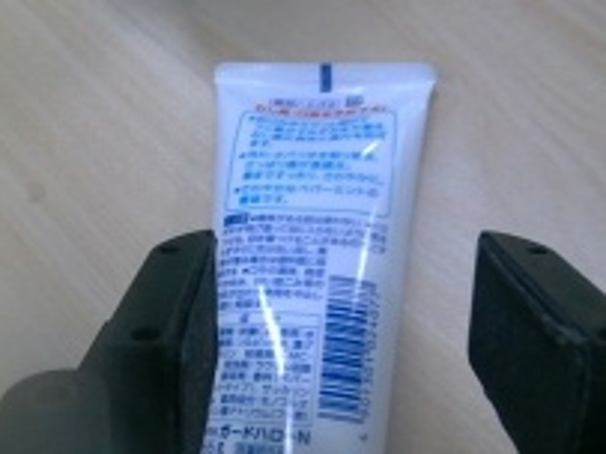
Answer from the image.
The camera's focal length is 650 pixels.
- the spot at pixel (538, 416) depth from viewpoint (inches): 3.1
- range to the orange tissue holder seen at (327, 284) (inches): Not in this picture.
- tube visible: True.
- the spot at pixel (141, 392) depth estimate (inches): 2.8
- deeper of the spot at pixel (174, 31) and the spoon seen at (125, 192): Not in frame.
